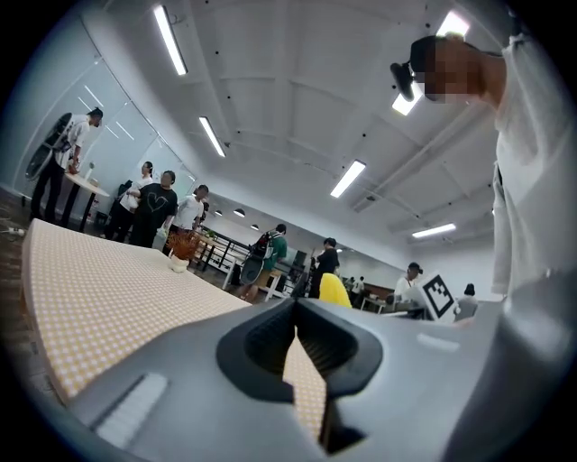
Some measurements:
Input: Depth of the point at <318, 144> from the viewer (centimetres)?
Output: About 279.8 cm.
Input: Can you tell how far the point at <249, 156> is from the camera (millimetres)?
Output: About 4069 mm.
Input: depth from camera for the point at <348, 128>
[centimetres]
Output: About 210.0 cm.
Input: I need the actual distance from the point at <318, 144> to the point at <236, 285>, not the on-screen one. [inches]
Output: About 148.5 in.
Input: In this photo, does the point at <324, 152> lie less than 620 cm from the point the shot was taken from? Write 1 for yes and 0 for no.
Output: 1
